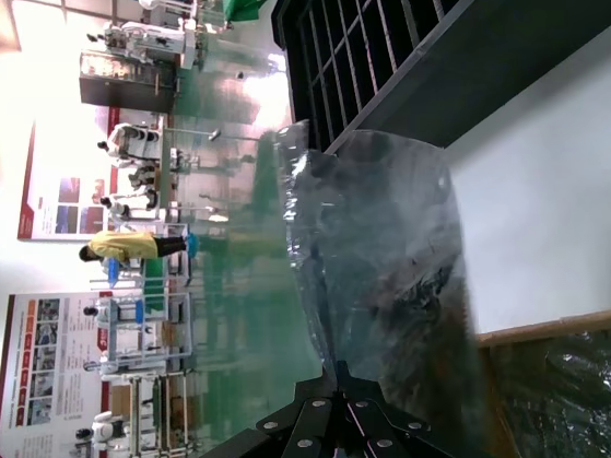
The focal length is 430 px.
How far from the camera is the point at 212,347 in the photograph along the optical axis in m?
5.309

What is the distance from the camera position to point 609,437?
0.346 meters

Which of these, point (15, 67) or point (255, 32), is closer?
point (255, 32)

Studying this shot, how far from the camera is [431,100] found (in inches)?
17.71

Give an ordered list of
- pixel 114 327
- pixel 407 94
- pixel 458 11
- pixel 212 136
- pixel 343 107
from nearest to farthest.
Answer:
pixel 458 11
pixel 407 94
pixel 343 107
pixel 212 136
pixel 114 327

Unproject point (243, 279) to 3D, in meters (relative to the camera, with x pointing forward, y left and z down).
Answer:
(4.303, 0.615, 0.497)

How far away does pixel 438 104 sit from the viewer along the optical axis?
1.507 ft

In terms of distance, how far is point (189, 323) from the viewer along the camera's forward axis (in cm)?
622.3

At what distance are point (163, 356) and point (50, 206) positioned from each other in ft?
9.466

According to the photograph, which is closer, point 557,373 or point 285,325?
point 557,373

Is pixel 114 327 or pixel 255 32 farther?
pixel 114 327

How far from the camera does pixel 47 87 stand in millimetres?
6855

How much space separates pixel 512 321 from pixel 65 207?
7308 millimetres

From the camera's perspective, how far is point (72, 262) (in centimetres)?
652.4

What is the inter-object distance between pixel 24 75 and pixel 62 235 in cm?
264.9

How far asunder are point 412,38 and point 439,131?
0.128 m

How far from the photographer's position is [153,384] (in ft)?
19.952

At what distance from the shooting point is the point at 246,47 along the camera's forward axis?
4.334 metres

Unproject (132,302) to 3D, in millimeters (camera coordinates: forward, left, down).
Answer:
(6205, 2460, 1042)

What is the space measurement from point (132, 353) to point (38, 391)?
141.5cm

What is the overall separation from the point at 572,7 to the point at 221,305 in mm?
4913

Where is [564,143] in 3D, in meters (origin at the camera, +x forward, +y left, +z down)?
(0.411, -0.256, -0.084)

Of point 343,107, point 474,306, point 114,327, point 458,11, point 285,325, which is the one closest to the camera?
point 458,11
